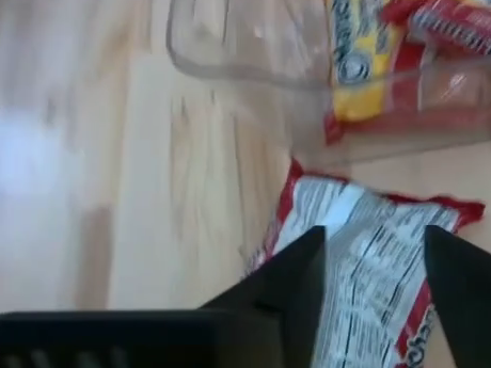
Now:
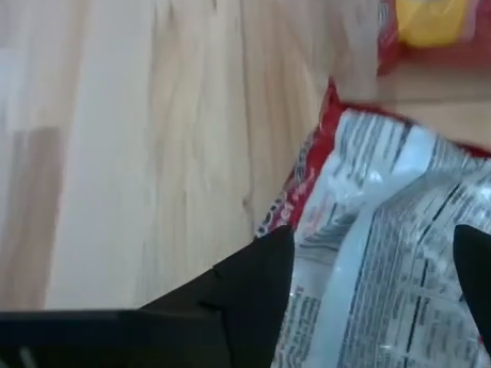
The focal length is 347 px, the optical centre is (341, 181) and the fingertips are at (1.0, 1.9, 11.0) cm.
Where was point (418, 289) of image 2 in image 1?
[351, 308]
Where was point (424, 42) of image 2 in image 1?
[358, 116]
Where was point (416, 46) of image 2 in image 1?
[353, 120]
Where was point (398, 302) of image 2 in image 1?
[338, 318]
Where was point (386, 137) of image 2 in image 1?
[329, 194]
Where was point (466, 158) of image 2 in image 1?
[387, 205]
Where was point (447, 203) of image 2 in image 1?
[374, 241]
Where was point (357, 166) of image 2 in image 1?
[307, 219]
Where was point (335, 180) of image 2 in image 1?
[293, 231]
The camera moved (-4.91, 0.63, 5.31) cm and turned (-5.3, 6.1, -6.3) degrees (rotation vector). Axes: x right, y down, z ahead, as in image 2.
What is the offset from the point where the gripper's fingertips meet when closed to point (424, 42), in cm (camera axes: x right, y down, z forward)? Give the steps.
Match in image 1: (358, 116)
Lens distortion: small
Without the rotation = (358, 116) rotated by (5.3, -6.1, 6.3) degrees = (330, 82)
Disparity in x = 330 - 424 = -94 px
Pixels from centre = 330 - 341 = -11 px
Depth = (focal length · move right - pixels from centre · move ahead) / disparity = (347 · (-4.91) - (-11) · 5.31) / (-94) = (-1703.77 - (-58.41)) / (-94) = -1645.36 / (-94) = 17.5 cm
Right of the camera = (x - centre x) · depth / focal length = (424 - 341) · 17.5 / 347 = 4.2 cm
Down from the camera = (y - centre y) · depth / focal length = (42 - 181) · 17.5 / 347 = -7.0 cm
From the fingertips = (right, down, depth) - fingertips = (4.2, -7.0, 17.5) - (1.0, 1.9, 11.0) = (3.2, -8.9, 6.5) cm
Between the fingers? no
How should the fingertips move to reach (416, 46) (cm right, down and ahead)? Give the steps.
Match in image 1: (353, 120)
Lens distortion: small
Without the rotation = (353, 120) rotated by (5.3, -6.1, 6.3) degrees = (324, 86)
Disparity in x = 324 - 416 = -92 px
Pixels from centre = 324 - 341 = -17 px
Depth = (focal length · move right - pixels from centre · move ahead) / disparity = (347 · (-4.91) - (-17) · 5.31) / (-92) = (-1703.77 - (-90.27)) / (-92) = -1613.5 / (-92) = 17.5 cm
Right of the camera = (x - centre x) · depth / focal length = (416 - 341) · 17.5 / 347 = 3.8 cm
Down from the camera = (y - centre y) · depth / focal length = (46 - 181) · 17.5 / 347 = -6.8 cm
From the fingertips = (right, down, depth) - fingertips = (3.8, -6.8, 17.5) - (1.0, 1.9, 11.0) = (2.8, -8.7, 6.5) cm
Between the fingers? no
